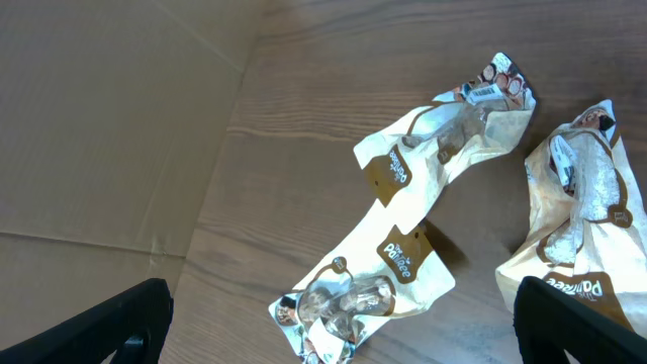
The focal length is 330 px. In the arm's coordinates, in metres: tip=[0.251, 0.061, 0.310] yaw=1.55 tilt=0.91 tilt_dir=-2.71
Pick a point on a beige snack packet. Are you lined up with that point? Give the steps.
Beige snack packet: at (457, 131)
Spot straight below the gripper: (465, 297)
Offset right in the picture ≈ 0.016 m (as if seen from straight overhead; perspective puts the point's pixel left of the landing spot)
Offset up in the picture ≈ 0.184 m
Picture right, in the arm's axes = (cos(yaw), sin(yaw)) = (cos(1.55), sin(1.55)) = (0.021, 1.000)
Picture up, in the arm's axes = (-sin(yaw), cos(yaw)) = (-1.000, 0.021)
Move = offset right × picture right + offset up × picture up = 0.016 × (0.021, 1.000) + 0.184 × (-1.000, 0.021) = (-0.184, 0.020) m
Goal = tip + move = (0.251, 0.061) + (-0.184, 0.020) = (0.067, 0.081) m
Length of the move = √((-0.184)² + 0.020²) = 0.185 m
Lined up (within 0.02 m)? 0.185 ≥ 0.02, so no
